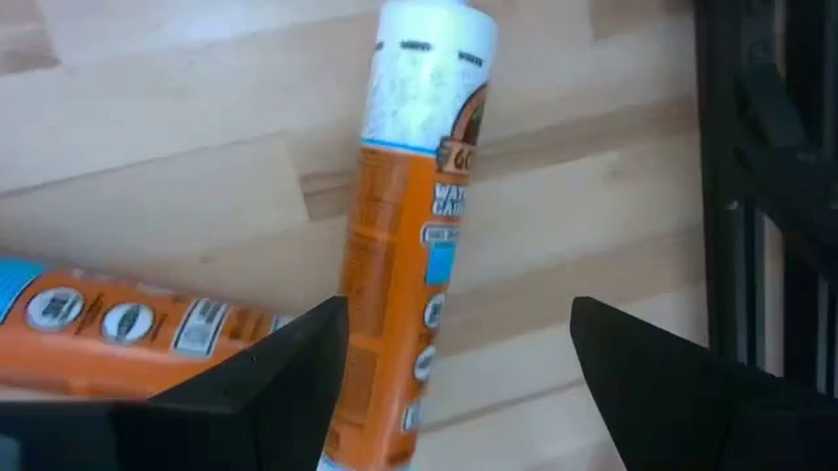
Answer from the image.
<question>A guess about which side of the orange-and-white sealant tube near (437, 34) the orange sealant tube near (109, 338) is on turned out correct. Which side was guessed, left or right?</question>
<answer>left</answer>
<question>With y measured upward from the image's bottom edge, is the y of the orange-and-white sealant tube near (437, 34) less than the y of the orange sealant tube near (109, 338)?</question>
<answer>no</answer>
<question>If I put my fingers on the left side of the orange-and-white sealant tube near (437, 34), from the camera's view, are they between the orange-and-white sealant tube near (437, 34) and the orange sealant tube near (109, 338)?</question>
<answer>yes</answer>
